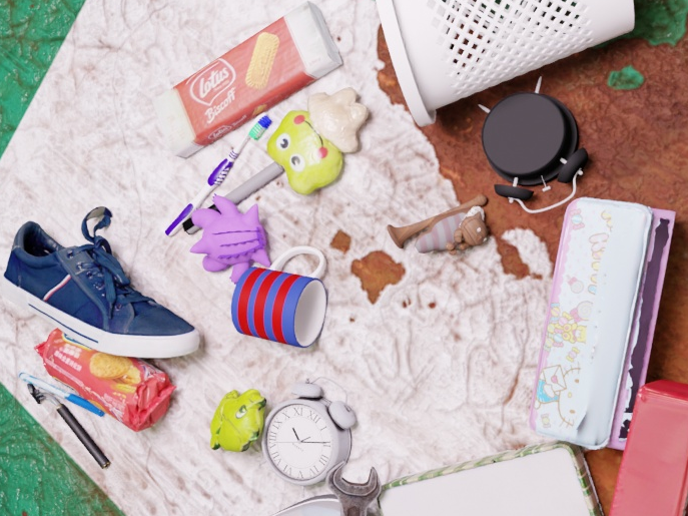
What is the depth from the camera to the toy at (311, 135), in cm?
97.8
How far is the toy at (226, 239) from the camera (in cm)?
101.7
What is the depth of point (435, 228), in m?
0.89
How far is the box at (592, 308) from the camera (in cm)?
81.4
